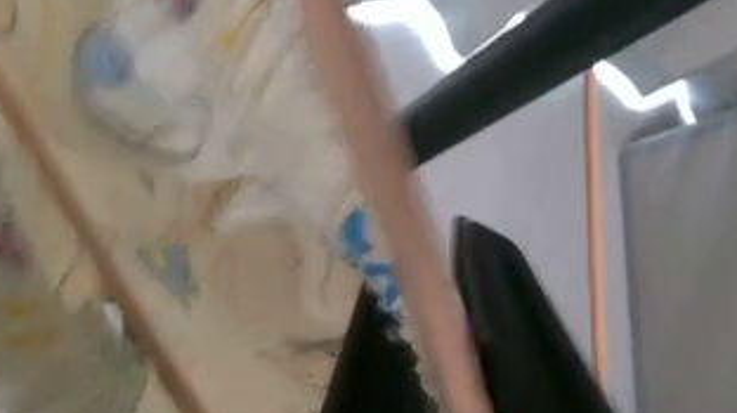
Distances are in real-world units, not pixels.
- I'd like to know the distance between the point at (x=672, y=315) and the point at (x=646, y=123). Answer in a sentence.
- The segment joining the point at (x=672, y=315) and the point at (x=646, y=123) has a length of 0.35 m.
- How far apart are the point at (x=587, y=319) and the point at (x=690, y=293) in real space, point to point? Answer in a sentence.
- The distance separating the point at (x=587, y=319) and the point at (x=690, y=293) is roughly 0.18 m.
- Straight-line distance, the point at (x=549, y=149) to the point at (x=636, y=232)? Answer in a sentence.
- Taking depth into account, the point at (x=549, y=149) and the point at (x=636, y=232) are 0.23 m apart.
- At what distance from the camera does the point at (x=672, y=315) appear? Answer in a sentence.
- The camera is separated from the point at (x=672, y=315) by 1.28 m.
